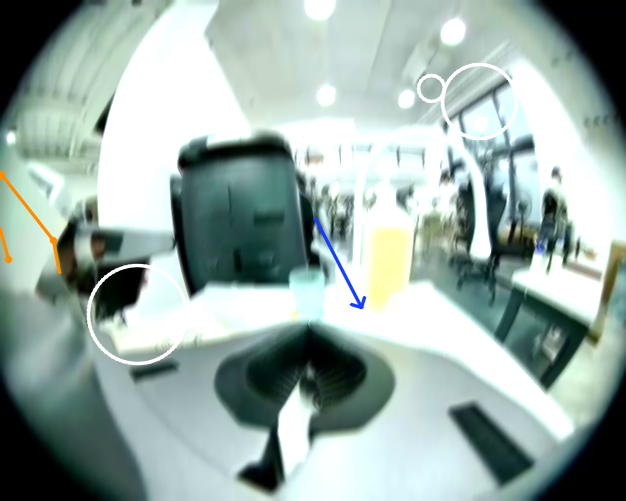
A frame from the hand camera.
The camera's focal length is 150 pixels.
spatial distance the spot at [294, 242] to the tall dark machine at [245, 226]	0.21 m
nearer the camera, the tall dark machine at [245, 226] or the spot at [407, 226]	The spot at [407, 226]
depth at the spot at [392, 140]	0.18 m
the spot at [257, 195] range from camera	0.53 m
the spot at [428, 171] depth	4.53 m
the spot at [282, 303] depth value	0.37 m
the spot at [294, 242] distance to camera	0.62 m
